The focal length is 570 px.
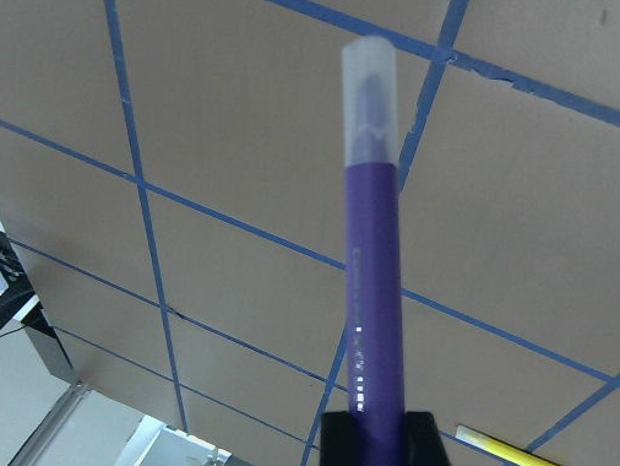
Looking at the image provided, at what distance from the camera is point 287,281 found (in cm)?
58.7

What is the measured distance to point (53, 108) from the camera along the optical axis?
21.29 inches

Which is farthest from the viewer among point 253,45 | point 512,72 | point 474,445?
point 474,445

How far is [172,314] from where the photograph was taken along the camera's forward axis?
75.3 cm

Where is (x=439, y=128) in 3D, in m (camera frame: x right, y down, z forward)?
(0.087, -0.070, 0.379)

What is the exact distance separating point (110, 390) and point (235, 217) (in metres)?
0.721

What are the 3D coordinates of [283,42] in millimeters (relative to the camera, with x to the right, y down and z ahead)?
(-17, -127, 383)

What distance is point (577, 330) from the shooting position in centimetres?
46.0

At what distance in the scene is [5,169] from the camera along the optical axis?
25.91 inches

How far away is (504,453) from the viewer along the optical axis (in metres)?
0.639

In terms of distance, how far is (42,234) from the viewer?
73.9cm

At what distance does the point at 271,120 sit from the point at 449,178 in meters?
0.141

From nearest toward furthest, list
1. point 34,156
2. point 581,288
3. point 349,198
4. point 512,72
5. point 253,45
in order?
point 349,198, point 512,72, point 253,45, point 581,288, point 34,156

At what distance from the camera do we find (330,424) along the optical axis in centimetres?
14.6

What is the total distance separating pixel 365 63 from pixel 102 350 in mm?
910

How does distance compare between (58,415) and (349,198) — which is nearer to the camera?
(349,198)

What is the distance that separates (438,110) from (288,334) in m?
0.371

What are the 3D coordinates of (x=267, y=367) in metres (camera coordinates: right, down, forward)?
(-0.056, 0.177, 0.750)

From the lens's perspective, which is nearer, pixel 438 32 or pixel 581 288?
pixel 438 32

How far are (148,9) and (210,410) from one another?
717 mm

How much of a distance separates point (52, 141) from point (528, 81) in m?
0.459

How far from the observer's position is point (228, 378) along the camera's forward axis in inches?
32.66
